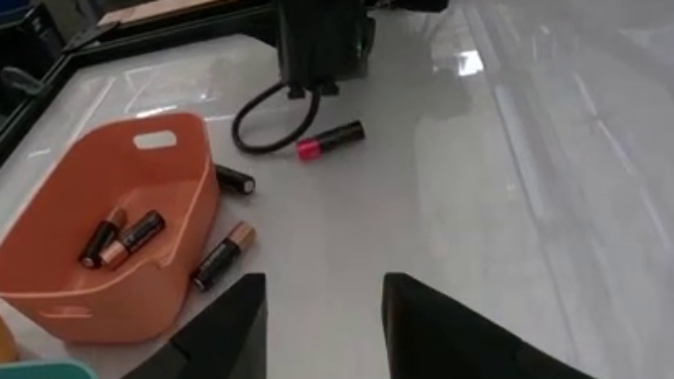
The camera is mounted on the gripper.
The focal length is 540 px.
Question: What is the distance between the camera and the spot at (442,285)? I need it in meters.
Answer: ~0.29 meters

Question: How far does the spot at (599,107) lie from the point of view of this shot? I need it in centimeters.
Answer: ~37 centimeters

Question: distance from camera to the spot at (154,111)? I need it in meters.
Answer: ~0.50 meters

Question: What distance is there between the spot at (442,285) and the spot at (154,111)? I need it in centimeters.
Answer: ~34 centimeters

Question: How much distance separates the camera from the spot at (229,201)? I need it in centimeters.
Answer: ~37 centimeters

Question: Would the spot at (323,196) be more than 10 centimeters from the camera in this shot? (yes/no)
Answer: yes

